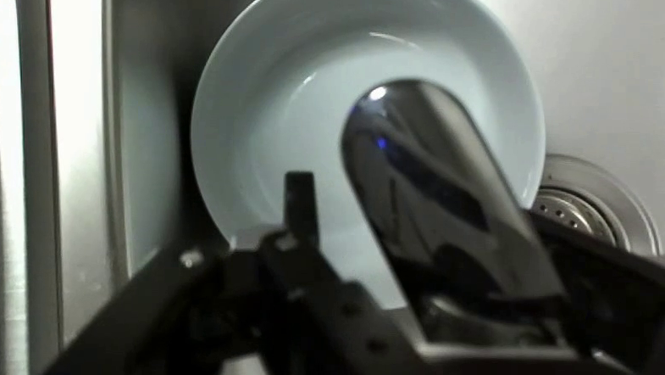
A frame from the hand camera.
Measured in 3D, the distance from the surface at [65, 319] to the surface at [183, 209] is 8.9 cm.
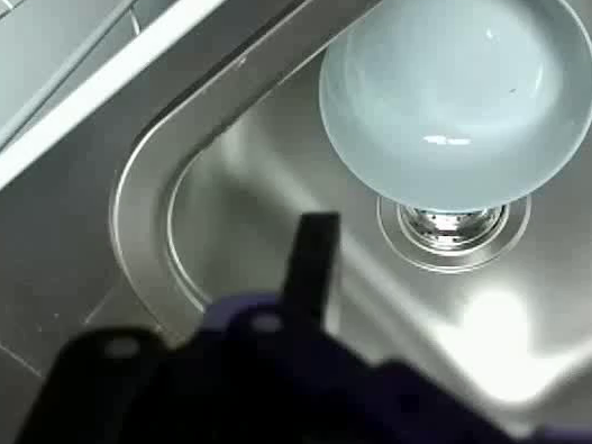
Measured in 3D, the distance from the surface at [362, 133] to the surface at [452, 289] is 17.4 cm.
